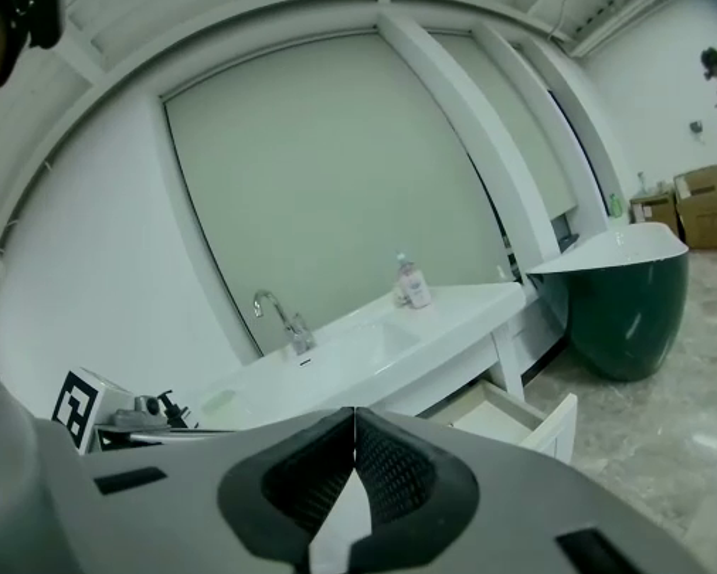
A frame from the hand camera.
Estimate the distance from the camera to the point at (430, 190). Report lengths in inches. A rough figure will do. ~42 inches
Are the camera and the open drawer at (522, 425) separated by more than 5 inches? Yes
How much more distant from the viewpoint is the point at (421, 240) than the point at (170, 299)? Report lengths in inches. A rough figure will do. ~15 inches
